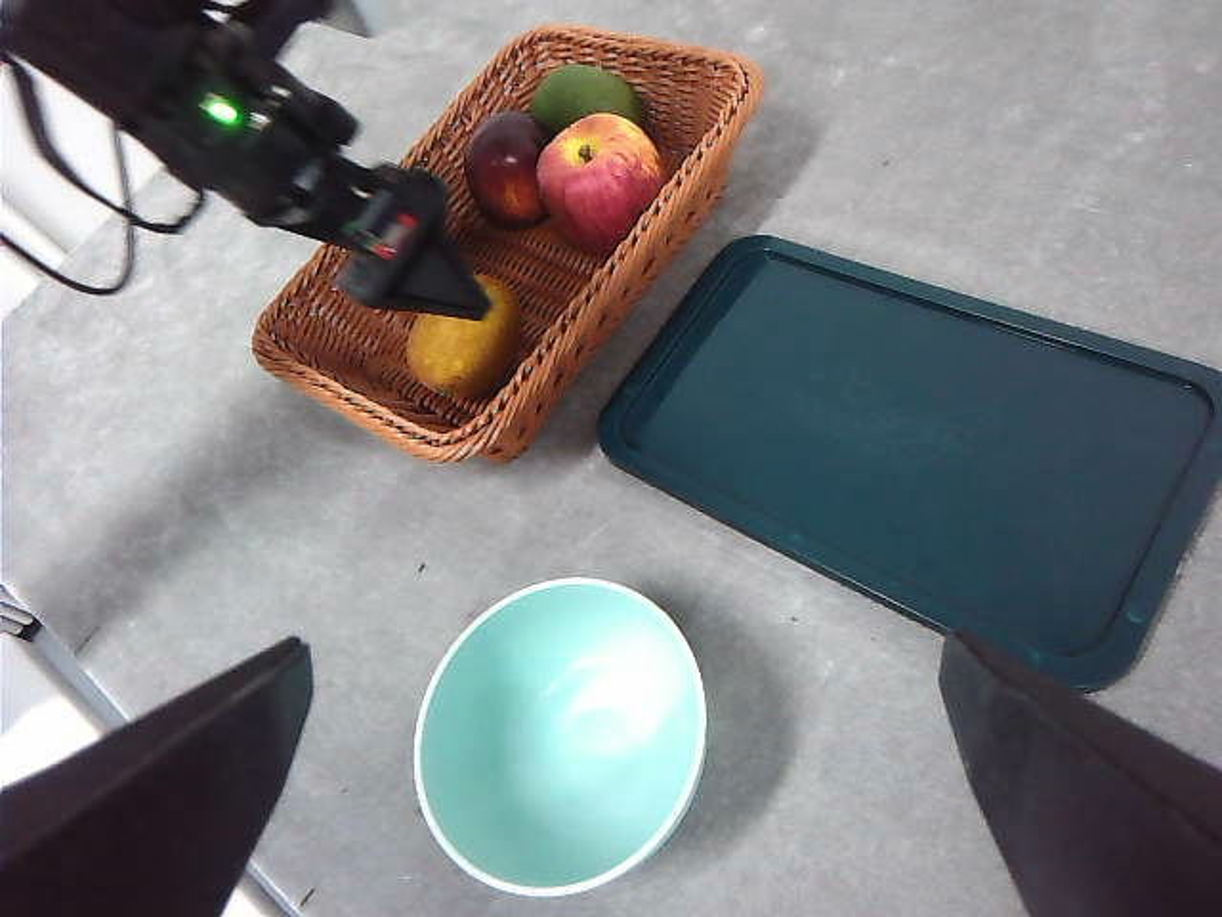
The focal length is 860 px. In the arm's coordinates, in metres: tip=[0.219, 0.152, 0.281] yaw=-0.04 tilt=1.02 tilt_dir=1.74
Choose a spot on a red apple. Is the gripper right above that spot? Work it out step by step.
Red apple: pixel (596, 176)
Spot straight below the gripper: (847, 916)
Error right in the picture: about -0.072 m
Error up in the picture: about 0.342 m
Picture right, in the arm's axes = (cos(yaw), sin(yaw)) = (cos(-0.04), sin(-0.04)) = (0.999, -0.040)
Picture up, in the arm's axes = (-sin(yaw), cos(yaw)) = (0.040, 0.999)
Move = error right * picture right + error up * picture up = -0.072 * (0.999, -0.040) + 0.342 * (0.040, 0.999) = (-0.058, 0.345) m
Goal = tip + move = (0.219, 0.152) + (-0.058, 0.345) = (0.161, 0.497) m
Length of the move = sqrt((-0.058)^2 + 0.345^2) = 0.350 m
Lined up (within 0.02 m)? 0.350 >= 0.02, so no
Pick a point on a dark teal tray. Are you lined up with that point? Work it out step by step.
Dark teal tray: pixel (936, 449)
Spot straight below the gripper: (847, 916)
Error right in the picture: about 0.070 m
Error up in the picture: about 0.189 m
Picture right, in the arm's axes = (cos(yaw), sin(yaw)) = (cos(-0.04), sin(-0.04)) = (0.999, -0.040)
Picture up, in the arm's axes = (-sin(yaw), cos(yaw)) = (0.040, 0.999)
Move = error right * picture right + error up * picture up = 0.070 * (0.999, -0.040) + 0.189 * (0.040, 0.999) = (0.077, 0.186) m
Goal = tip + move = (0.219, 0.152) + (0.077, 0.186) = (0.296, 0.338) m
Length of the move = sqrt(0.077^2 + 0.186^2) = 0.201 m
Lined up (within 0.02 m)? 0.201 >= 0.02, so no
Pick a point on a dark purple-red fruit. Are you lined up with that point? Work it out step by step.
Dark purple-red fruit: pixel (506, 167)
Spot straight below the gripper: (847, 916)
Error right in the picture: about -0.131 m
Error up in the picture: about 0.384 m
Picture right, in the arm's axes = (cos(yaw), sin(yaw)) = (cos(-0.04), sin(-0.04)) = (0.999, -0.040)
Picture up, in the arm's axes = (-sin(yaw), cos(yaw)) = (0.040, 0.999)
Move = error right * picture right + error up * picture up = -0.131 * (0.999, -0.040) + 0.384 * (0.040, 0.999) = (-0.116, 0.389) m
Goal = tip + move = (0.219, 0.152) + (-0.116, 0.389) = (0.103, 0.541) m
Length of the move = sqrt((-0.116)^2 + 0.389^2) = 0.406 m
Lined up (within 0.02 m)? 0.406 >= 0.02, so no
